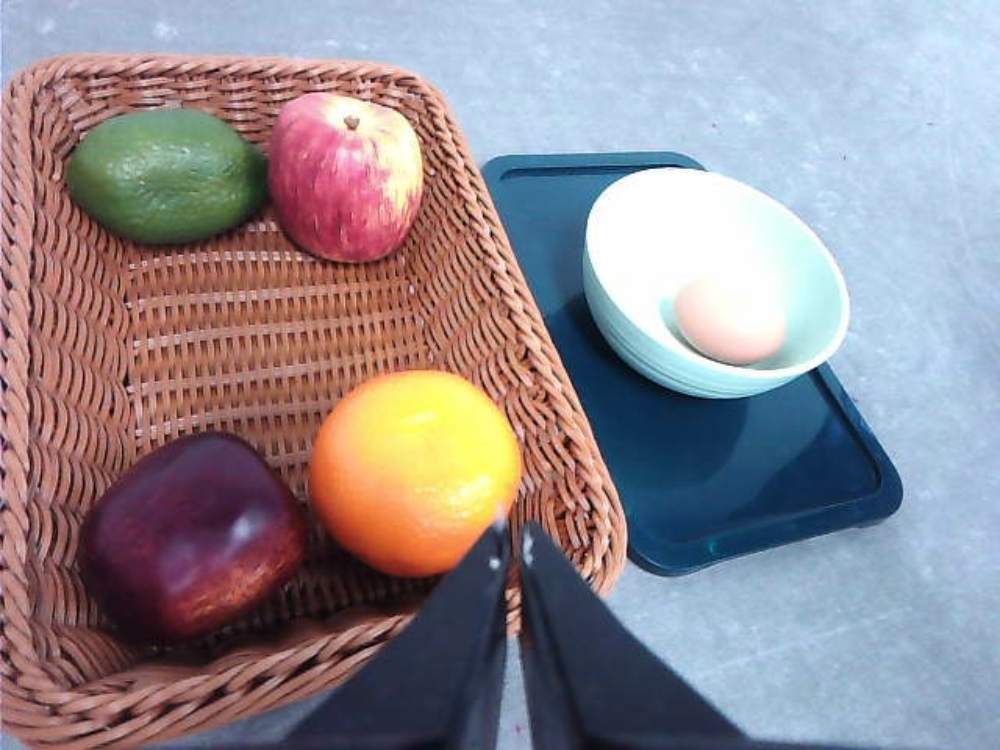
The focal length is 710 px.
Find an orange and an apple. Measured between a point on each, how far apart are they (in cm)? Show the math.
Orange: at (414, 464), depth ≈ 24.1 cm
Apple: at (346, 171), depth ≈ 30.7 cm
Difference across the image ≈ 12.5 cm
Depth difference = 30.7 − 24.1 = 6.6 cm
Distance = √(difference across the image² + depth difference²) = √(12.5² + 6.6²) = 14.1 cm
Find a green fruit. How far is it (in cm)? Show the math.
Pixel: (164, 175)
Opposite edges: (167, 110), (167, 241)
Size in the image = 241 − 110 = 131 px
Physical size ≈ 5.7 cm
Depth = focal length × physical size ÷ size in the image = 710 × 5.7 ÷ 131 = 30.9 cm
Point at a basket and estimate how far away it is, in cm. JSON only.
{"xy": [136, 347], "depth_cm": 30.6}
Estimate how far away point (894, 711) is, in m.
0.304
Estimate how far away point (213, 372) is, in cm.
31.1
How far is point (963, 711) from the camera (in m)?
0.312
